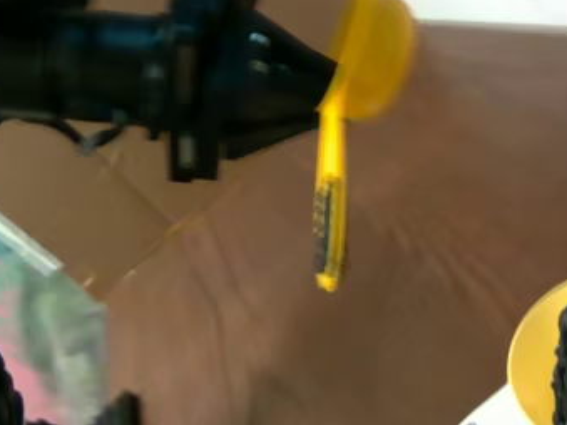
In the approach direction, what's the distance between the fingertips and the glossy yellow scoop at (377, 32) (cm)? 18 centimeters
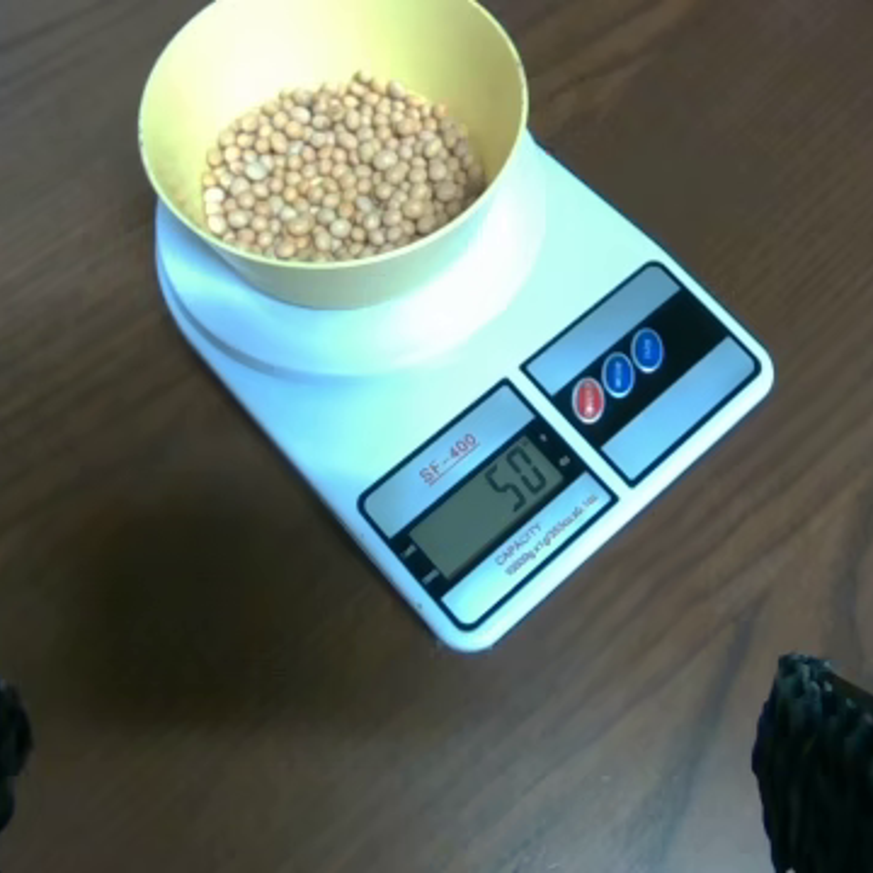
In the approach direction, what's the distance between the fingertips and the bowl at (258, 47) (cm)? 23 centimeters
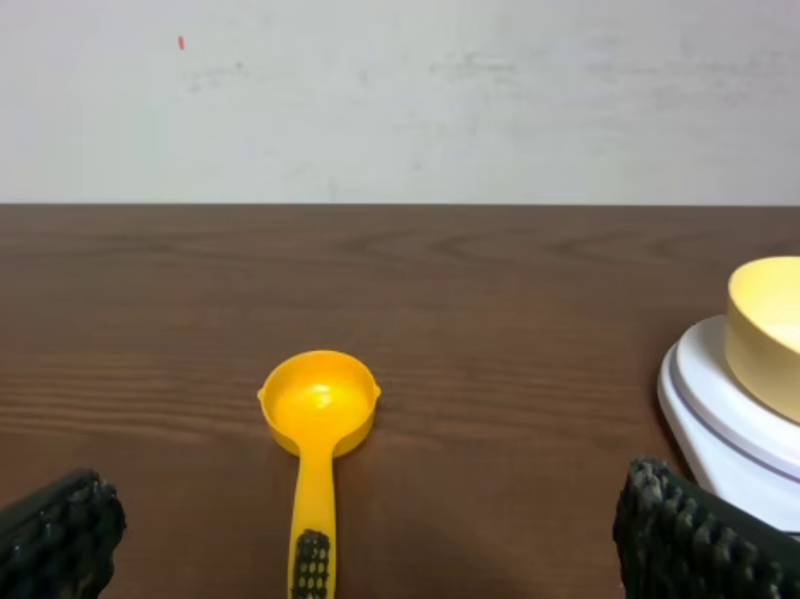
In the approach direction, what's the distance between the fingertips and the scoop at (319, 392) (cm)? 21 centimeters
